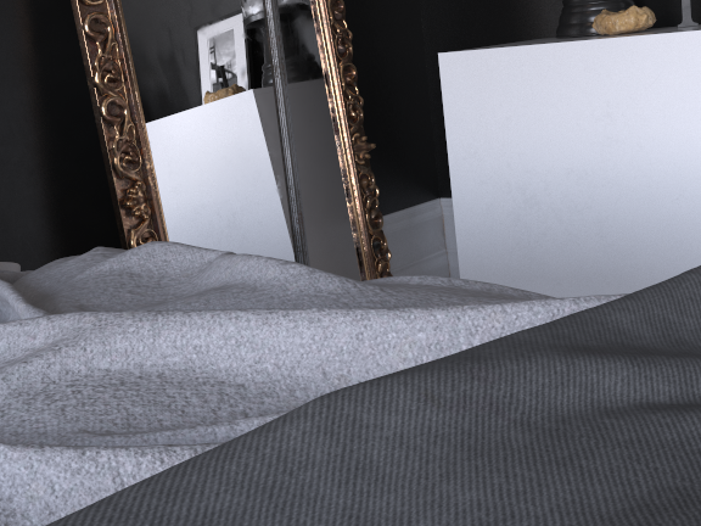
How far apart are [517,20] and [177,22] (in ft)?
4.25

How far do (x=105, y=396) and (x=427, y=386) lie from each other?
33 cm

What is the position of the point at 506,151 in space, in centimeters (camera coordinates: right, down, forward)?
(44, -31, 302)

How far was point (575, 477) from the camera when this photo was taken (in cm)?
59

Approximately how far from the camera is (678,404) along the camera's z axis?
0.70 meters

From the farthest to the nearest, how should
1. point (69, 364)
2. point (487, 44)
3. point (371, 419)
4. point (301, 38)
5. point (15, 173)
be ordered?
point (487, 44), point (301, 38), point (15, 173), point (69, 364), point (371, 419)

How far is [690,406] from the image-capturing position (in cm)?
69

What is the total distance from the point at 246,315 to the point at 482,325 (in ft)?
0.69

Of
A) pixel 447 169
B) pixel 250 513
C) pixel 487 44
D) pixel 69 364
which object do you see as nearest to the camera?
pixel 250 513

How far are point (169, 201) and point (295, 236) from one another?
1.67 ft

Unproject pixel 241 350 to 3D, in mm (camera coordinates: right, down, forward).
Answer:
(-95, 76, 952)

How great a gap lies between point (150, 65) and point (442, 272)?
1565mm

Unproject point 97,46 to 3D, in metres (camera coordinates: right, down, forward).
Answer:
(-0.62, -0.53, 2.67)

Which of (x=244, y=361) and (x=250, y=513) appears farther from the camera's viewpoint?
(x=244, y=361)

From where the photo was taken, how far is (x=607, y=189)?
284cm

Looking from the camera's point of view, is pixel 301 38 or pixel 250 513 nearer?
pixel 250 513

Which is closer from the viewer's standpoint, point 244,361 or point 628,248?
point 244,361

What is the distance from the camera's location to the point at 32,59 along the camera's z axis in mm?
2707

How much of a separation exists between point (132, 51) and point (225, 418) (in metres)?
2.06

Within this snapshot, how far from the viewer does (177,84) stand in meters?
2.88

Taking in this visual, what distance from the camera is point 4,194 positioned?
267cm

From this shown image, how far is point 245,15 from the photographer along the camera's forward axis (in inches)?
121

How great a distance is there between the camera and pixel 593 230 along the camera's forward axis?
2902 mm
